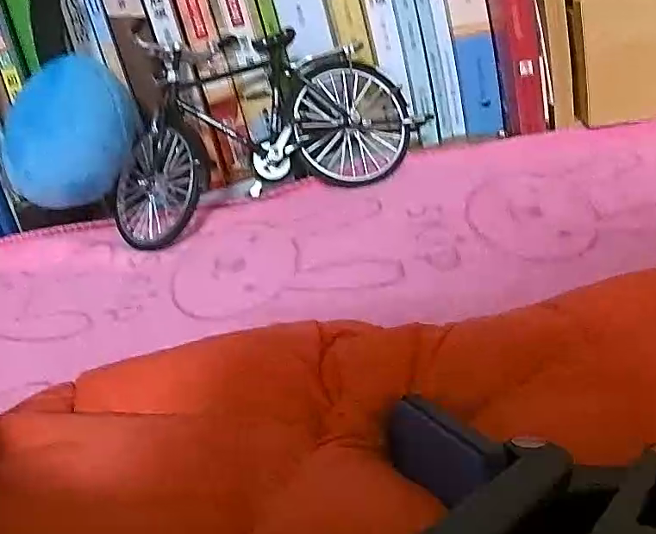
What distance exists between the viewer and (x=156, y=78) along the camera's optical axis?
32.0 cm

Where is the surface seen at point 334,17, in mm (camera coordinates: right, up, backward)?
(7, 134, -333)

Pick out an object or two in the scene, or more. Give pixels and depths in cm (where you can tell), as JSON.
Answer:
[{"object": "orange puffer jacket", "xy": [489, 388]}, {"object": "pink worktop", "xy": [359, 233], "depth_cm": 28.9}]

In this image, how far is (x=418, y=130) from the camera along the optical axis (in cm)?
35.2

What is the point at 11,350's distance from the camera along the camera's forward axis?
0.256 m

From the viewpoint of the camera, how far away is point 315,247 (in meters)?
0.286

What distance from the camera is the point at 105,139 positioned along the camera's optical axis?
0.288 meters

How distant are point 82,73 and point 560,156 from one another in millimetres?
239

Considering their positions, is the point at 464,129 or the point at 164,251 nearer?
the point at 164,251

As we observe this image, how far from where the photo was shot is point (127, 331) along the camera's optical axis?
0.847ft

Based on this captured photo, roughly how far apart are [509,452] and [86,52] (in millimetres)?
294

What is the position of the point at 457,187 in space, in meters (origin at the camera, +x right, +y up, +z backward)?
(0.063, 0.037, -0.307)

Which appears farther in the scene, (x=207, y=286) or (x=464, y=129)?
(x=464, y=129)

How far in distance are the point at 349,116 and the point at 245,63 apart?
63 mm

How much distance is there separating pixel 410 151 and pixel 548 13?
0.351 feet

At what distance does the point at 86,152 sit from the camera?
0.284 metres

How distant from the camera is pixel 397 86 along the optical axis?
34.0cm
